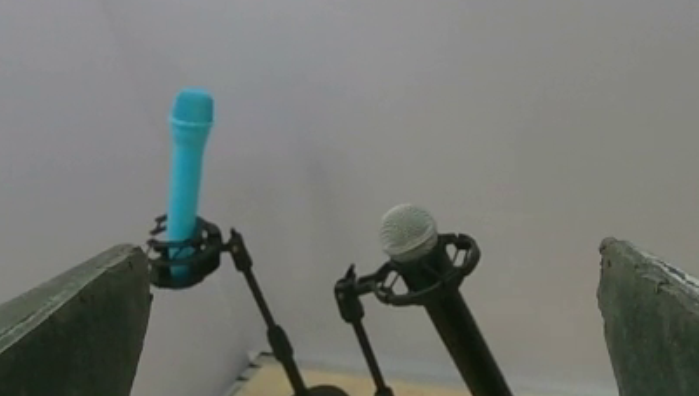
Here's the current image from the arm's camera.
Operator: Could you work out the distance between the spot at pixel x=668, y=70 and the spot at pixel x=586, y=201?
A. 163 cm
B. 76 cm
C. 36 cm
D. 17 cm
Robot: D
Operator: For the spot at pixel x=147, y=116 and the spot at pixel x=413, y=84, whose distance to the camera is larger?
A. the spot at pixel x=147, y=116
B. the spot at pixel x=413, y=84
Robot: A
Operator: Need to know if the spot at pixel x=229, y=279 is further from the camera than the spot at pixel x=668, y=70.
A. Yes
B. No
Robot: A
